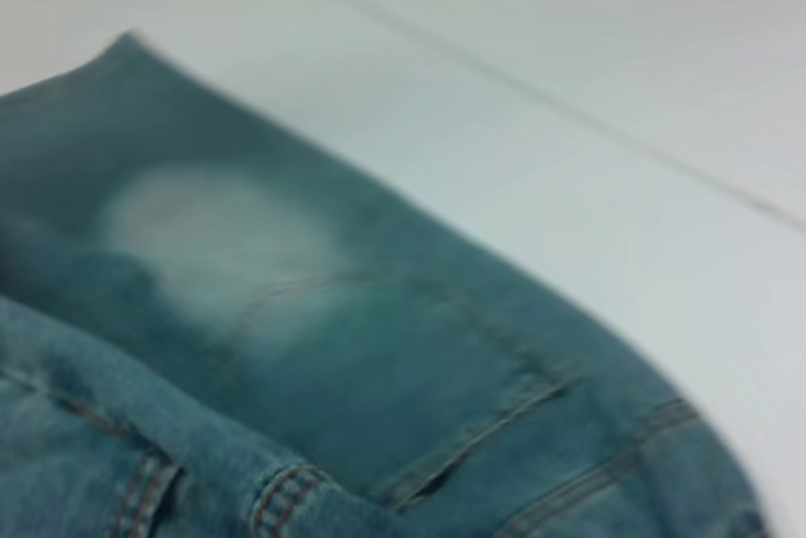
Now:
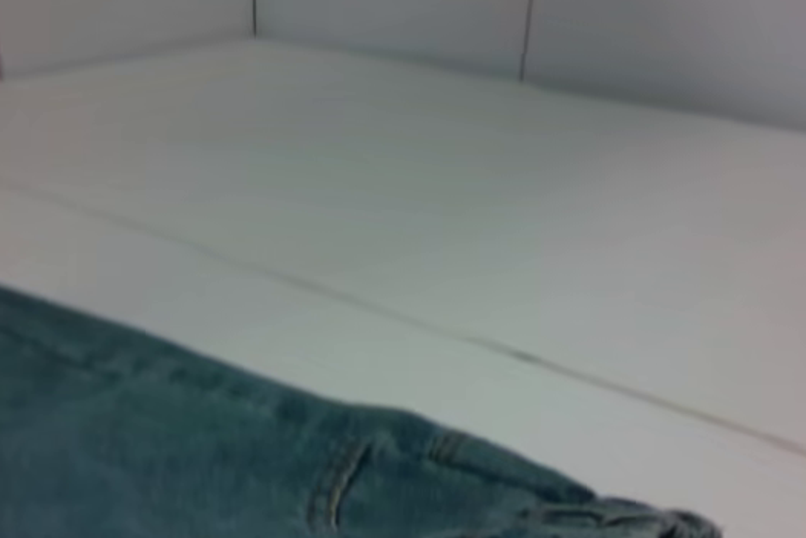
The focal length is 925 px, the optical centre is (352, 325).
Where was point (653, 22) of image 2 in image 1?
out of view
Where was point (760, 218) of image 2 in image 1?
out of view
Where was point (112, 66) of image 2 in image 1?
out of view
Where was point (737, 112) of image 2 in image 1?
out of view
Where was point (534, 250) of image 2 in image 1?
[773, 67]
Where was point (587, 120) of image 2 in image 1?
out of view
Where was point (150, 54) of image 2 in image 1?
out of view
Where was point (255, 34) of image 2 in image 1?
out of view
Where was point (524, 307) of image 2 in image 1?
[750, 143]
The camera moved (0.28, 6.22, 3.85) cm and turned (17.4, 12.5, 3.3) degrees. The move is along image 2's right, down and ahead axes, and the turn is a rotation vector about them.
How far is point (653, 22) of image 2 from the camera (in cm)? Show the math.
In image 1: out of view, so can't triangulate
Estimated depth ≈ 92.3 cm
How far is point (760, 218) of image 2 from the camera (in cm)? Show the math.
In image 1: out of view, so can't triangulate
Estimated depth ≈ 64.3 cm
